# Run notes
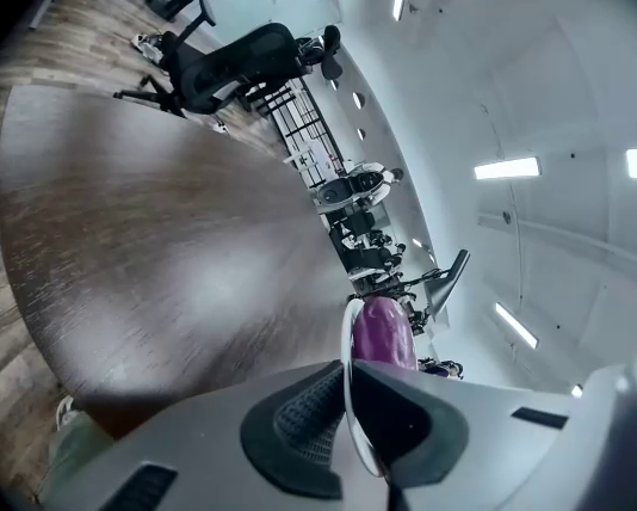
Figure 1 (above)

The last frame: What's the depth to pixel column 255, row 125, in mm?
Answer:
Its depth is about 2610 millimeters.
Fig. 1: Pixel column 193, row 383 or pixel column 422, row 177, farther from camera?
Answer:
Pixel column 422, row 177 is further.
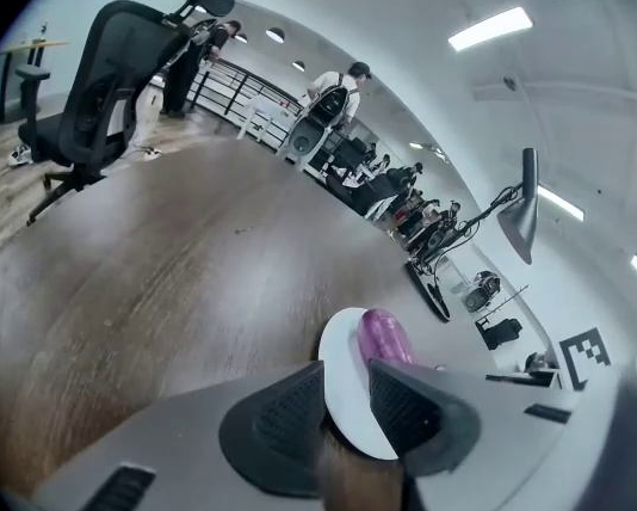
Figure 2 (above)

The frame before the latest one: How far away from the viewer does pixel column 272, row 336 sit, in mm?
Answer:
It's about 229 millimeters away.
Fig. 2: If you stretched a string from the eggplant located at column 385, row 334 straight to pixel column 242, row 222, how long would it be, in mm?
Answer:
About 199 millimeters.
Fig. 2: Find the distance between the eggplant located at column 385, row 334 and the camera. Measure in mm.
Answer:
The eggplant located at column 385, row 334 sits about 147 millimeters away.
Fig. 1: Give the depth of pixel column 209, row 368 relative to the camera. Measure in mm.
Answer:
Roughly 133 millimeters.
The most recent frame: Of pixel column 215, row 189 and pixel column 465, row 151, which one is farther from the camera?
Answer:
Farther: pixel column 465, row 151
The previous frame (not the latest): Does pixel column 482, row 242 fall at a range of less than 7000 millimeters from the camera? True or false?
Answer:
true
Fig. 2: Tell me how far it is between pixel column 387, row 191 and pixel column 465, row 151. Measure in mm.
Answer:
I get 2545 millimeters.
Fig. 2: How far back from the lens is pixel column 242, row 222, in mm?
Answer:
The camera is 211 millimeters from pixel column 242, row 222.
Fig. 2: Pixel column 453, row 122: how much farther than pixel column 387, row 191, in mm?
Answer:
383 millimeters, approximately.
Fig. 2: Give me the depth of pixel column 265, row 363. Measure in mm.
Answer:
The depth is 116 millimeters.
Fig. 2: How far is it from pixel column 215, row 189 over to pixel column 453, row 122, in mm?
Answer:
Around 4340 millimeters.
